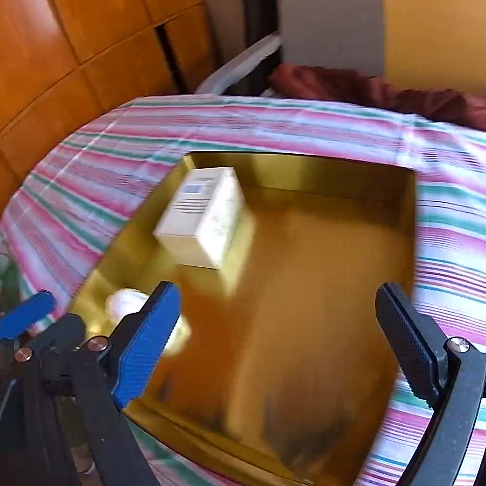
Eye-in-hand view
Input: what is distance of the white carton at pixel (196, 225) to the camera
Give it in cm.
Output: The range from the camera to the white carton at pixel (196, 225) is 25.0 centimetres.
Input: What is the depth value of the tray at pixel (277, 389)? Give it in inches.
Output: Measured from the camera, the tray at pixel (277, 389) is 7.4 inches away.
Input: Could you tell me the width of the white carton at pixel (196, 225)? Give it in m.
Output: To grasp the white carton at pixel (196, 225), the gripper must open about 0.072 metres.
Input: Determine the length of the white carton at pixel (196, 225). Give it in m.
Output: In the real world, the longest dimension of the white carton at pixel (196, 225) is about 0.107 metres.
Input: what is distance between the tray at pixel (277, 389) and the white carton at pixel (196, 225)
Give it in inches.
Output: From the tray at pixel (277, 389) to the white carton at pixel (196, 225) it is 6.1 inches.
